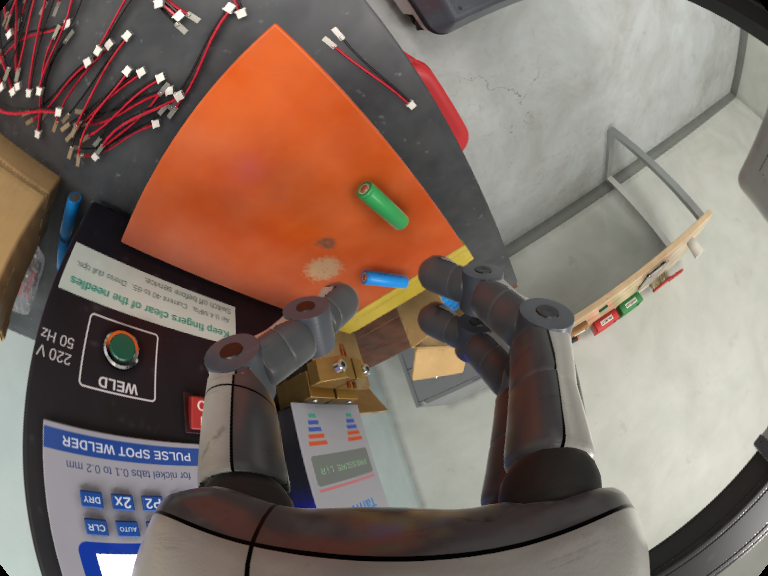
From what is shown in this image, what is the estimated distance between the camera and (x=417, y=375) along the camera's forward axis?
376 millimetres

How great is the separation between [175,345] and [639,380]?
191.2 centimetres

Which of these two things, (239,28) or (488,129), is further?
(488,129)

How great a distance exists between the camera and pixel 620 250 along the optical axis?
1371mm

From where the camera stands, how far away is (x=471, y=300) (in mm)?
98

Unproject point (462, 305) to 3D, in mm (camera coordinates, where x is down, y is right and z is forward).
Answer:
(7, 30, 106)

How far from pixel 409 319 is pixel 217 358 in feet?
1.04

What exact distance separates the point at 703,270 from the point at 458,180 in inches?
81.39

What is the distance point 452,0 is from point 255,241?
70.7 centimetres

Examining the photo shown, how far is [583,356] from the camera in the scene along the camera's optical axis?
1343 millimetres

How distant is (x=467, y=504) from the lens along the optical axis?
4.511 feet

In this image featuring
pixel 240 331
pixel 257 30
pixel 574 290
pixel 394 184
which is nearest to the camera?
pixel 257 30

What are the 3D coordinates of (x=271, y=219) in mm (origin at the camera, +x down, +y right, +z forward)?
(-49, -80, 189)

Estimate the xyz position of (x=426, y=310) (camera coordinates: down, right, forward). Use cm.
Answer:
(1.0, 1.9, 12.6)

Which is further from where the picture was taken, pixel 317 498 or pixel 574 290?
pixel 574 290

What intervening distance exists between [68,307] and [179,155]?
12.1 centimetres

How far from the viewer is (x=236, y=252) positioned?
20.2 centimetres

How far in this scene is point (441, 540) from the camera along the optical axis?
0.077 ft

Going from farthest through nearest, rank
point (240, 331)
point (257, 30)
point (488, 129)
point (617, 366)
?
point (617, 366) > point (488, 129) > point (240, 331) > point (257, 30)

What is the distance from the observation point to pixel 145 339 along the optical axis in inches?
5.71

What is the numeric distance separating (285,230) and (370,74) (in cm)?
13.0

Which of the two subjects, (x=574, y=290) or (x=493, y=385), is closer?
(x=493, y=385)

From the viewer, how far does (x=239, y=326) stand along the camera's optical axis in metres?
0.23
